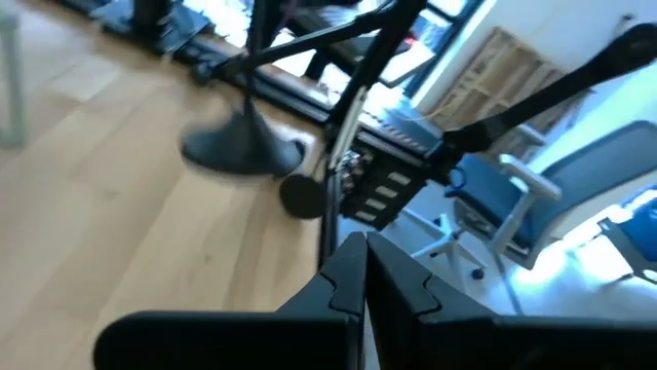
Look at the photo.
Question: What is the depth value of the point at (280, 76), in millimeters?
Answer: approximately 686 mm

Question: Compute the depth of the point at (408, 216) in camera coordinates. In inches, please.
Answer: approximately 77 in

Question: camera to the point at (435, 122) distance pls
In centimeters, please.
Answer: approximately 344 cm

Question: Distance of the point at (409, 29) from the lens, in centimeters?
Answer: approximately 52 cm

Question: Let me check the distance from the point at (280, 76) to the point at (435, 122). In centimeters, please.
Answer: approximately 303 cm

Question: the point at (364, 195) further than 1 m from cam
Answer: no

